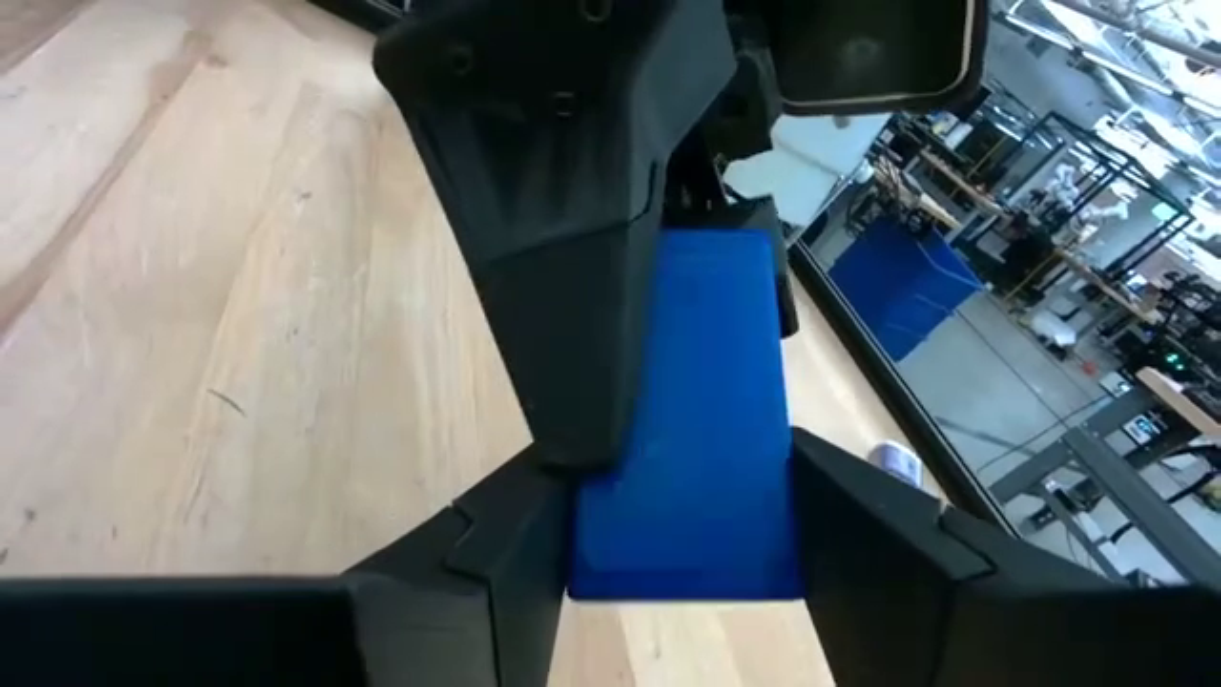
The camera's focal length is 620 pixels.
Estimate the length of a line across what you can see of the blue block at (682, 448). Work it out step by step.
Physical span ≈ 6.1 cm
Opposite edges: (680, 231), (685, 598)
Span in pixels = √((685 − 680)² + (598 − 231)²) = 367 px
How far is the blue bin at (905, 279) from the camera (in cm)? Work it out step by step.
Physical span ≈ 58.2 cm
Opposite edges: (861, 237), (940, 323)
Span in pixels = √((940 − 861)² + (323 − 237)²) = 117 px
Distance = focal length × physical span ÷ span in pixels = 620 × 58.2 ÷ 117 = 308.4 cm
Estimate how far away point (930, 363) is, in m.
3.487
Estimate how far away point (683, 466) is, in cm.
9.4
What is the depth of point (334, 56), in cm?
41.0
